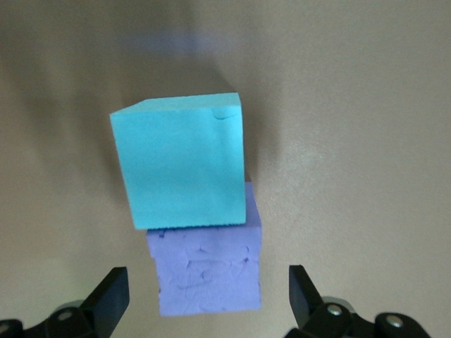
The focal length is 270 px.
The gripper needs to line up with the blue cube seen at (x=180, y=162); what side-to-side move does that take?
Should be 0.5 inches to the left.
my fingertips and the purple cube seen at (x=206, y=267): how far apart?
Roughly 0.5 inches.
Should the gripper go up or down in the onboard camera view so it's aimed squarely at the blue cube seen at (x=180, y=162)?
The gripper should go up.
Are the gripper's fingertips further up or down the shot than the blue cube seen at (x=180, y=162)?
The gripper's fingertips are further down in the shot.
